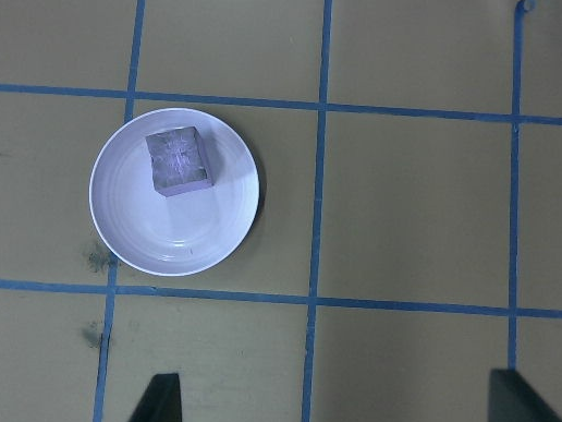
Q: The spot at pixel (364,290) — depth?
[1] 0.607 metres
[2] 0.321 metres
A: [1] 0.607 metres
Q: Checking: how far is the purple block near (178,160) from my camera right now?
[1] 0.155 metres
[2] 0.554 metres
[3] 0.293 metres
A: [2] 0.554 metres
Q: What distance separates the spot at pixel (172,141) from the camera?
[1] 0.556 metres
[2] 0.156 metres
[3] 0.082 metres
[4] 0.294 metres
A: [1] 0.556 metres
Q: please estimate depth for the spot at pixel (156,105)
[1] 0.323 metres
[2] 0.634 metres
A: [2] 0.634 metres
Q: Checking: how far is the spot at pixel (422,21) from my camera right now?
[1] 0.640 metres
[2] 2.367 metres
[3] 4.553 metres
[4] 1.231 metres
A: [1] 0.640 metres
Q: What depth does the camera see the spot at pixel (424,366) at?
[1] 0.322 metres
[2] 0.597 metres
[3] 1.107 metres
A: [2] 0.597 metres
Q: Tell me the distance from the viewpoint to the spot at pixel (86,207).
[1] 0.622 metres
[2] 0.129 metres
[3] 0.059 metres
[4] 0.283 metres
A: [1] 0.622 metres
